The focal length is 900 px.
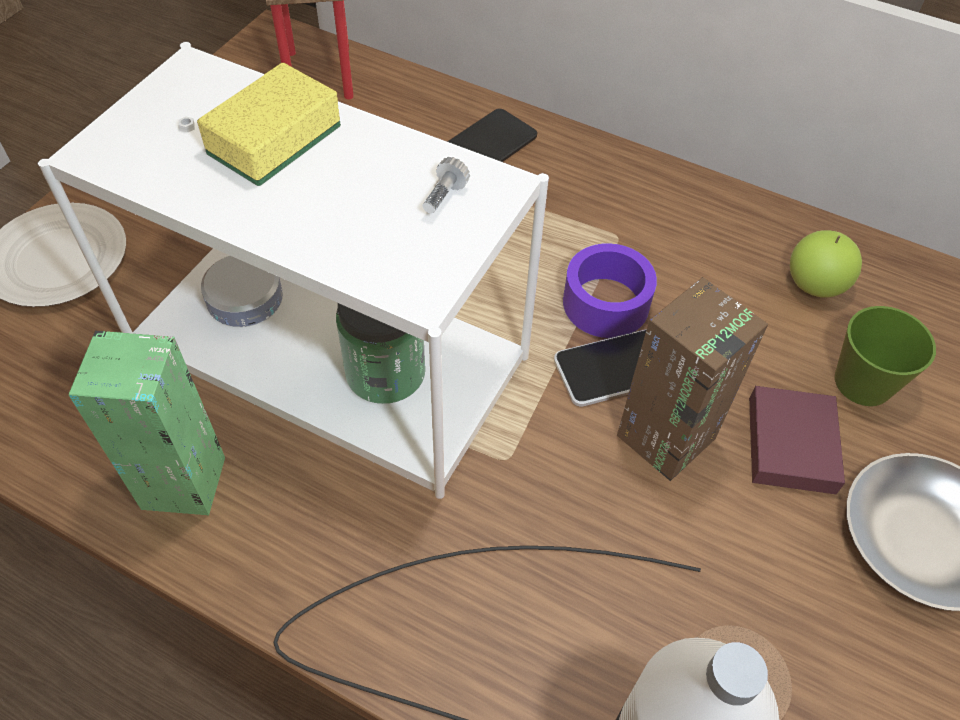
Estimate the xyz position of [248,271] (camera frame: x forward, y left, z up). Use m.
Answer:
(0.993, 0.257, 0.098)

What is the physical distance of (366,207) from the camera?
0.76 metres

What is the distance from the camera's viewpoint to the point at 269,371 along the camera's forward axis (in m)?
0.96

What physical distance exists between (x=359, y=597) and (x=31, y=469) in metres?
0.36

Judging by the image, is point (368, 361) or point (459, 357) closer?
point (368, 361)

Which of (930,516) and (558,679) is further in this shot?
(930,516)

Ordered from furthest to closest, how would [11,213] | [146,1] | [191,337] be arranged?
1. [146,1]
2. [11,213]
3. [191,337]

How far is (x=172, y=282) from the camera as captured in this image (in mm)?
1049

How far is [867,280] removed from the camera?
1075mm

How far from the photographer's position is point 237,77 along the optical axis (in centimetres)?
85.2

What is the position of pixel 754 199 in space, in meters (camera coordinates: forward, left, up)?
(1.152, -0.353, 0.206)

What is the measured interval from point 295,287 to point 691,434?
47.5 centimetres

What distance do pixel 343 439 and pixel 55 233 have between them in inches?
18.73

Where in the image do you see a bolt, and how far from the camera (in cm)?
(448,180), 74.8 cm

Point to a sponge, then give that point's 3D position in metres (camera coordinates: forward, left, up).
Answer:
[270,123], at (0.756, 0.177, 0.200)

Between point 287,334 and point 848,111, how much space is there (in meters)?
0.78

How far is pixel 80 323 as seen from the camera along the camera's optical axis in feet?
3.32

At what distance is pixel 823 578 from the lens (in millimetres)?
853

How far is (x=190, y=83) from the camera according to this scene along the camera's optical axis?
845mm
